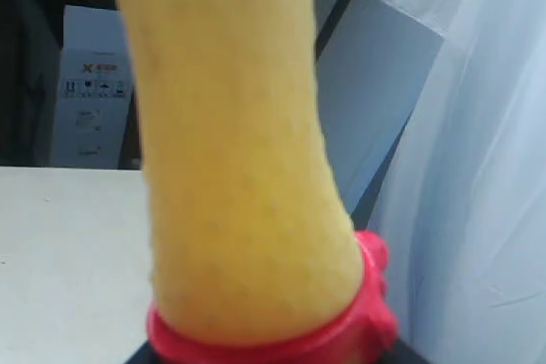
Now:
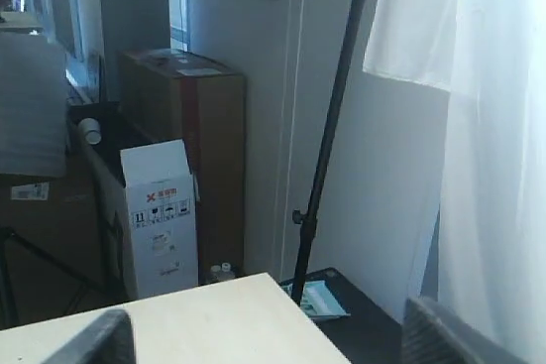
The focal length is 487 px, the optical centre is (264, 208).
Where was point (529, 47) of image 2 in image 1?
[541, 16]
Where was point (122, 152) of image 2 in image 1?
[66, 8]
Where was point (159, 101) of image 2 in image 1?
out of view
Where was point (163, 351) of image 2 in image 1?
[110, 223]
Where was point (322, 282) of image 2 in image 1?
hidden
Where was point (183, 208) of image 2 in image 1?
[119, 90]
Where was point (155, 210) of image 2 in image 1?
[88, 83]
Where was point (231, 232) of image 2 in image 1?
hidden
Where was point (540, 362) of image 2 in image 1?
[452, 303]
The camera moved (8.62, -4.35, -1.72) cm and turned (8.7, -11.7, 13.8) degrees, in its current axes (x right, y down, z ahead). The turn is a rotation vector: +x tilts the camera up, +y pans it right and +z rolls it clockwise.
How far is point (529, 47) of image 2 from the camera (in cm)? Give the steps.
In image 1: (541, 16)
Lens distortion: small
With the camera's turn undone = (541, 16) rotated by (-8.7, 11.7, -13.8) degrees = (615, 1)
Shift in x = 615 − 529 = 86 px
Pixels from centre = 615 − 264 = 351 px
Depth = (focal length × move right − pixels from centre × move ahead) / shift = (487 × 8.62 − 351 × (-1.72)) / 86 = (4197.94 − (-603.72)) / 86 = 4801.66 / 86 = 55.8 cm
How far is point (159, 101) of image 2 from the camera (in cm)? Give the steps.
In image 1: out of view, so can't triangulate
Depth by eye ≈ 156.9 cm
